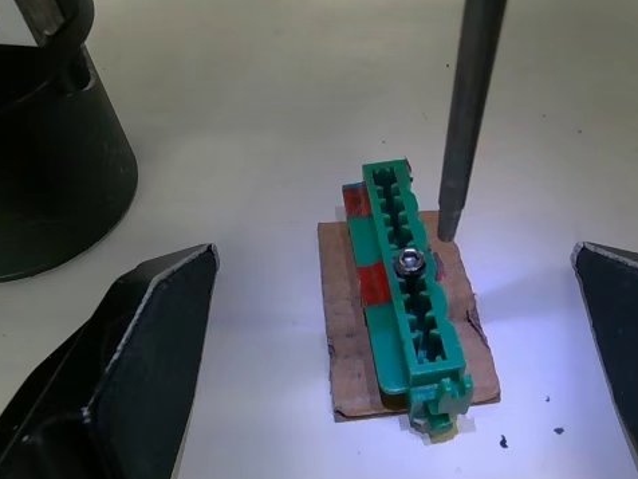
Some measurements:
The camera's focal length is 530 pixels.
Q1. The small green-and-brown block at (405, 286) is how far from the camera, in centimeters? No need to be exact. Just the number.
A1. 9

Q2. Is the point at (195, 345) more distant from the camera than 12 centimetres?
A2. no

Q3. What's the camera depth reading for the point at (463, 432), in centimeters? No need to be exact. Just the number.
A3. 8

